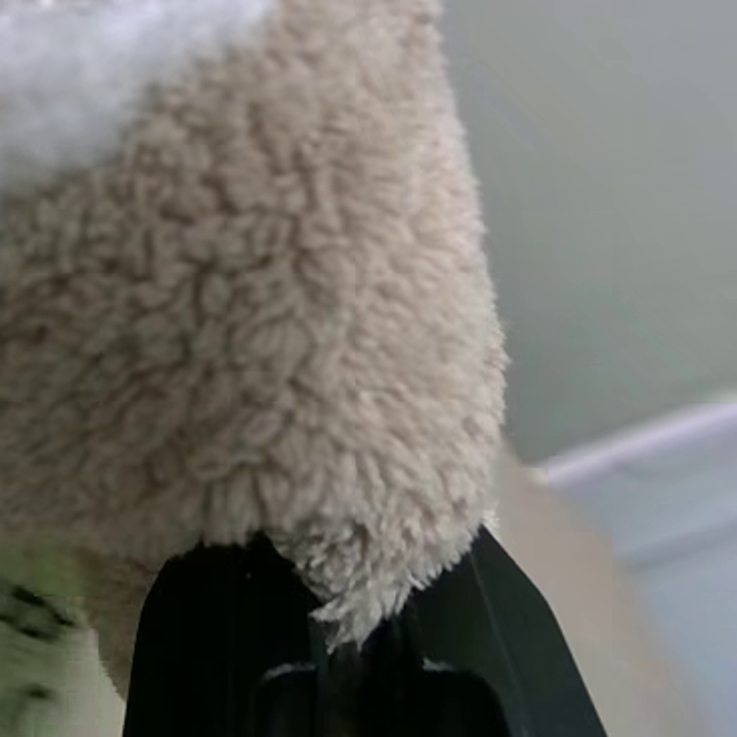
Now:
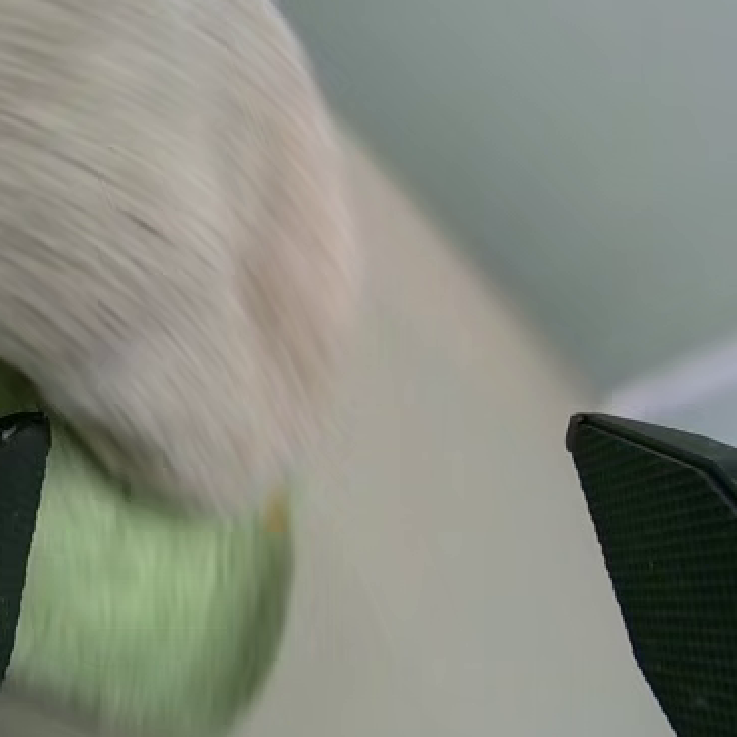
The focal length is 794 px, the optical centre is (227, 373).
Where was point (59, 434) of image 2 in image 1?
on the gripper
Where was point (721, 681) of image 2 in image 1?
on the gripper
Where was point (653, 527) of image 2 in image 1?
on the gripper
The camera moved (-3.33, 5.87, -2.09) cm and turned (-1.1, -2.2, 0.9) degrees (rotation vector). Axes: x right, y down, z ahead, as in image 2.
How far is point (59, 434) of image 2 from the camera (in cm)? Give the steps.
Same point in image 1: it moves with the camera, so can't triangulate
Depth ~ 10.7 cm
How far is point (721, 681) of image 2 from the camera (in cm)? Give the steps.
Same point in image 1: it moves with the camera, so can't triangulate
Depth ~ 7.3 cm
